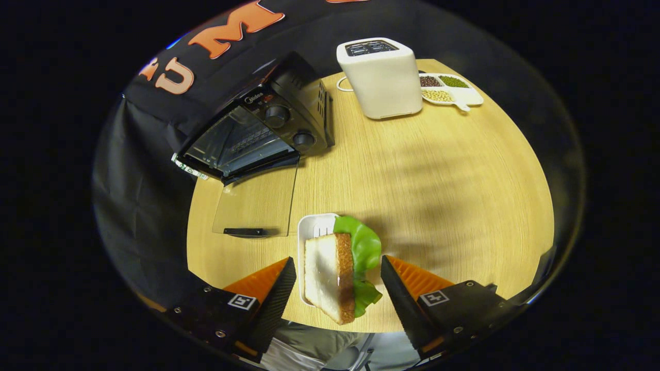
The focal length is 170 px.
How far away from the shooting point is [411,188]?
229 mm

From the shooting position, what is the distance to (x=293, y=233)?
28.7cm

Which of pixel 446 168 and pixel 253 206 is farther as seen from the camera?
pixel 253 206

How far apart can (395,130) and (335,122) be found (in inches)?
5.40

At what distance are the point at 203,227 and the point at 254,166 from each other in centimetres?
35.9

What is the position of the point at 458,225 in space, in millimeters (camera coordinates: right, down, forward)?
(167, 52, 180)

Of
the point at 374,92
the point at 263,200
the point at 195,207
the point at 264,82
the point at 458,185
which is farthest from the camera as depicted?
the point at 195,207

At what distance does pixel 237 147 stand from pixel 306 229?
34.6 centimetres

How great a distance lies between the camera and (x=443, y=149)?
0.738 ft

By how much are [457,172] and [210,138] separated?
55.5 centimetres

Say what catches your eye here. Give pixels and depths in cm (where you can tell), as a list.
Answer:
- white rectangular plate [314,226]: 24.3 cm
- white-bread-and-lettuce sandwich [337,275]
- black toaster oven [268,129]

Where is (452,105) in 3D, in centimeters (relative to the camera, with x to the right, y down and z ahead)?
(24.1, -20.3, 23.7)

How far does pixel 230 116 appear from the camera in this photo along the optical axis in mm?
403

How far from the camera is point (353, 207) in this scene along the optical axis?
25.8cm

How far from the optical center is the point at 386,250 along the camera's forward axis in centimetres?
21.3

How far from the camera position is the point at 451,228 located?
0.604 feet

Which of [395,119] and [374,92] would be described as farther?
[395,119]

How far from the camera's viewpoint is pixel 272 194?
0.341m
